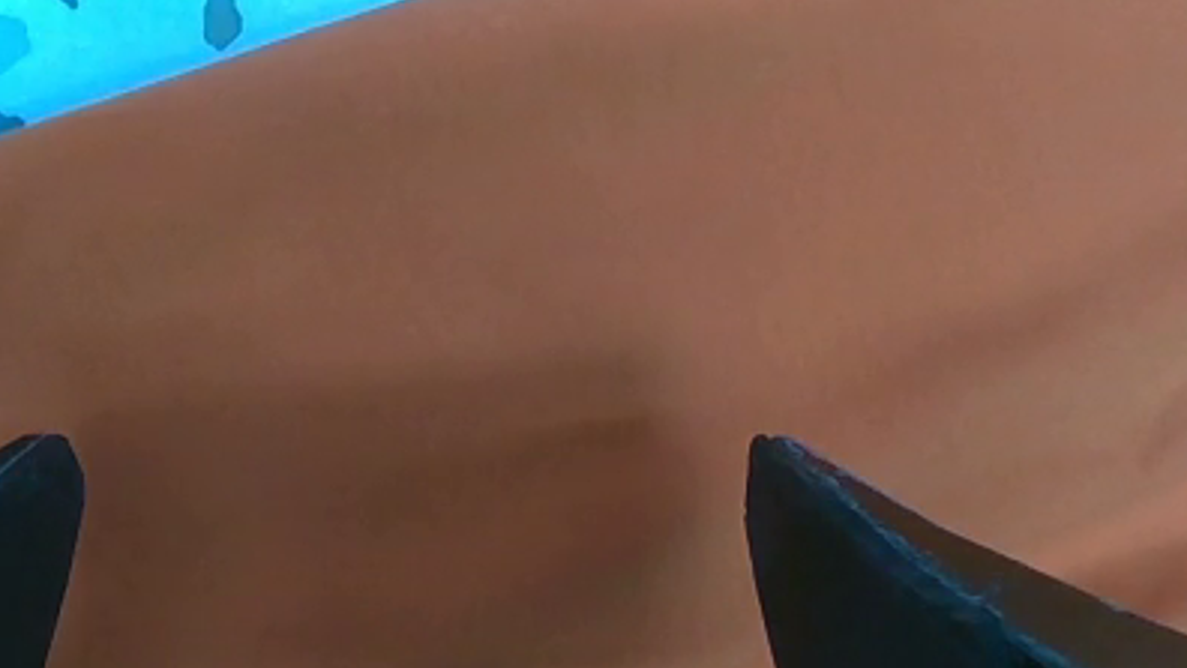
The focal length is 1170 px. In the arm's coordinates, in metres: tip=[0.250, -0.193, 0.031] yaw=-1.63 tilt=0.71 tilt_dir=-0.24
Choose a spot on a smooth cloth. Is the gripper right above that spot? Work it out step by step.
Smooth cloth: at (969, 154)
Spot straight below the gripper: (393, 425)
Error right in the image ≈ 0.086 m
Error up in the image ≈ 0.038 m
Image right, in the arm's axes = (cos(yaw), sin(yaw)) = (cos(-1.63), sin(-1.63)) = (-0.059, -0.998)
Image up, in the arm's axes = (-sin(yaw), cos(yaw)) = (0.998, -0.059)
Move = error right × image right + error up × image up = 0.086 × (-0.059, -0.998) + 0.038 × (0.998, -0.059) = (0.033, -0.088) m
Target = tip + move = (0.250, -0.193) + (0.033, -0.088) = (0.283, -0.281) m
Length of the move = √(0.033² + (-0.088)²) = 0.094 m
Lined up (within 0.02 m)? 0.094 ≥ 0.02, so no
